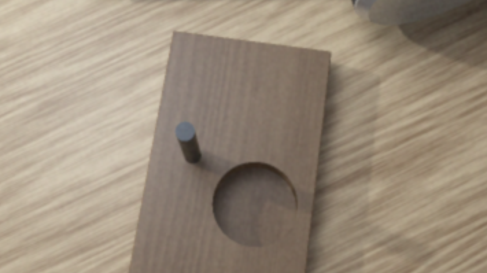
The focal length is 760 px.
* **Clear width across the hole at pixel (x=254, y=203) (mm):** 34
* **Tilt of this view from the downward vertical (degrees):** 14
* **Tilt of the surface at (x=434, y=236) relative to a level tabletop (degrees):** 0
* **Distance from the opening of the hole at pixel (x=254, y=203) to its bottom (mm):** 12
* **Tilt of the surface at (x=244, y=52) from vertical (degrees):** 90
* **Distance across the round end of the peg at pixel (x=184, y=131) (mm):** 7
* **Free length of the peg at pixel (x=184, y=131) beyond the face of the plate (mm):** 40
